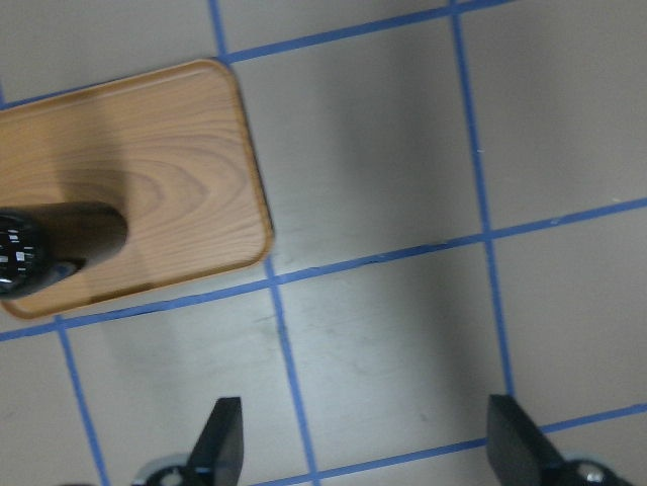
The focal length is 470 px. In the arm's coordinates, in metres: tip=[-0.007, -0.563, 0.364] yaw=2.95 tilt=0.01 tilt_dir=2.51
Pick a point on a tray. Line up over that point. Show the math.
Tray: pixel (151, 172)
Spot straight below the gripper: (333, 260)
Error right in the image ≈ -0.196 m
Error up in the image ≈ 0.097 m
Image right, in the arm's axes = (cos(yaw), sin(yaw)) = (cos(2.95), sin(2.95)) = (-0.982, 0.190)
Image up, in the arm's axes = (-sin(yaw), cos(yaw)) = (-0.190, -0.982)
Move = error right · image right + error up · image up = -0.196 · (-0.982, 0.190) + 0.097 · (-0.190, -0.982) = (0.174, -0.132) m
Goal = tip + move = (-0.007, -0.563) + (0.174, -0.132) = (0.167, -0.695) m
Length of the move = √(0.174² + (-0.132)²) = 0.218 m
Lined up before moving (within 0.02 m)? 0.218 ≥ 0.02, so no
